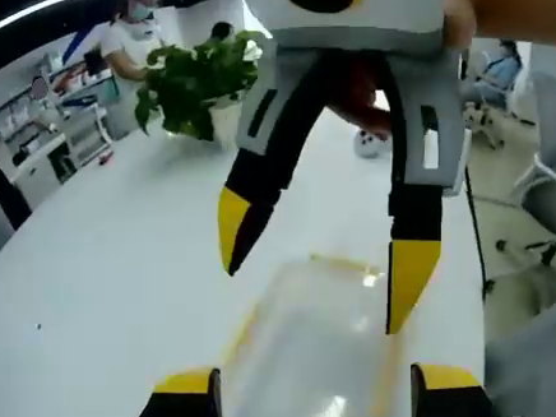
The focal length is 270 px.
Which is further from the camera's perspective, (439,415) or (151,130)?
(151,130)

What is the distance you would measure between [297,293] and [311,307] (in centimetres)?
2.4

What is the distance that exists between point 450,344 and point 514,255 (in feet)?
4.64

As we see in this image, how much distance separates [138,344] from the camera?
25.4cm

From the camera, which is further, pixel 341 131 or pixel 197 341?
pixel 341 131

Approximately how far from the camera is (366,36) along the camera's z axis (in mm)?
88

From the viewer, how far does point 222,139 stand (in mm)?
594

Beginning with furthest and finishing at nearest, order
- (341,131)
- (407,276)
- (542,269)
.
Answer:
(542,269), (341,131), (407,276)

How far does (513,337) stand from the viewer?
0.16 meters

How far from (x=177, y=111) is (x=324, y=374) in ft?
1.95

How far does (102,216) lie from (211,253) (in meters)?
0.33

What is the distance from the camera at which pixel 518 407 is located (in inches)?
4.41

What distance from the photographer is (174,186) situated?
1.737ft

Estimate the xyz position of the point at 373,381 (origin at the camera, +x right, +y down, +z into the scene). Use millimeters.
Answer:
(80, 151, 191)

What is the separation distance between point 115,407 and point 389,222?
419mm

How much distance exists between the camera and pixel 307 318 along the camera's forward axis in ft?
0.84

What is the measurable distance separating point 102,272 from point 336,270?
357 mm

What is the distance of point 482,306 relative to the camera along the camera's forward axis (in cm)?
22.2

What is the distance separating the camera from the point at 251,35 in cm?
54.7

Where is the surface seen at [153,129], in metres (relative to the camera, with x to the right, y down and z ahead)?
(-0.496, -0.321, 0.963)

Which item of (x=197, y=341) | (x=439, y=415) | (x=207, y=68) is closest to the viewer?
(x=439, y=415)

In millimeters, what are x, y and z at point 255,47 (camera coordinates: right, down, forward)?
(-68, -404, 593)

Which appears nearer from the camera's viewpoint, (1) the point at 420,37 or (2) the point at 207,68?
(1) the point at 420,37
